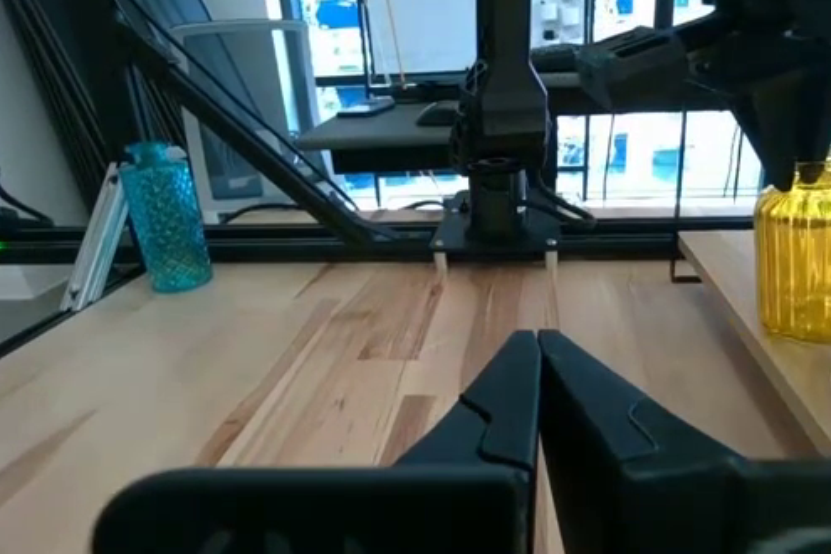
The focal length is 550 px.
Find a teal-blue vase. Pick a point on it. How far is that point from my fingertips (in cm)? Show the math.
Where the fingertips would meet: pixel (540, 351), depth: about 10.9 cm
Teal-blue vase: pixel (160, 185), depth: about 48.5 cm
Forward = object depth - fingertip depth = 48.5 - 10.9 = 37.6 cm
Right of the fingertips: about -30.5 cm
Down from the fingertips: about -8.4 cm
Distance = sqrt(forward^2 + right^2 + down^2) = sqrt(37.6^2 + (-30.5)^2 + (-8.4)^2) = 49.1 cm
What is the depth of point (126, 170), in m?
0.484
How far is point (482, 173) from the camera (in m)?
0.514
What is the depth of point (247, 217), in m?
0.699
